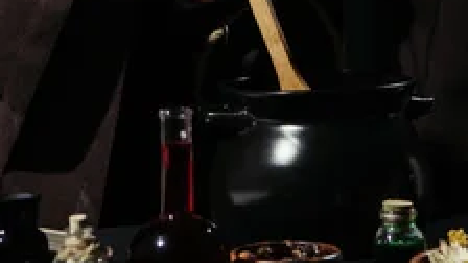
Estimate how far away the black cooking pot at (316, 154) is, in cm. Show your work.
Edge pixels: (204, 166), (416, 166)
Physical size ~ 19.5 cm
Size in the image = 416 - 204 = 212 px
Focal length ~ 3160 px
Depth = focal length * physical size / size in the image = 3160 * 19.5 / 212 = 290.7 cm
